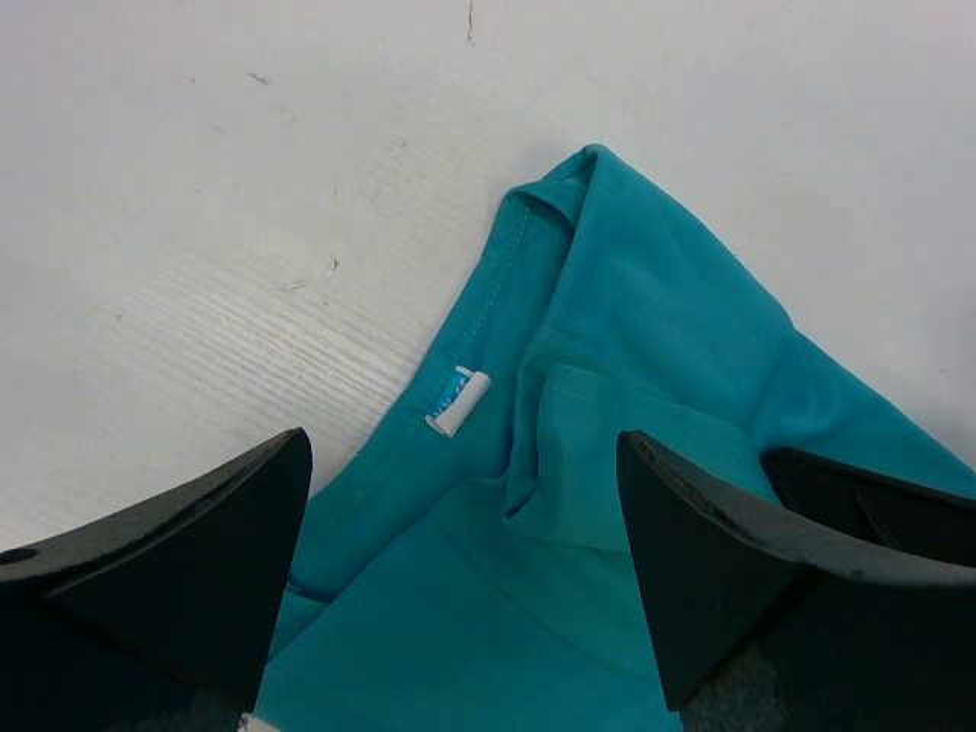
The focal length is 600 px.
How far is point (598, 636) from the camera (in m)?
0.22
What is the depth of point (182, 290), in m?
0.20
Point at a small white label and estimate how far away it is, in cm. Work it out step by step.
Pixel: (459, 403)
Endpoints: (438, 433), (475, 371)
Size in the image = sqrt((475 - 438)^2 + (433 - 371)^2) = 72 px
True size ≈ 2.6 cm
Distance from the camera = focal length * true size / size in the image = 600 * 2.6 / 72 = 21.7 cm
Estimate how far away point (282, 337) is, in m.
0.21
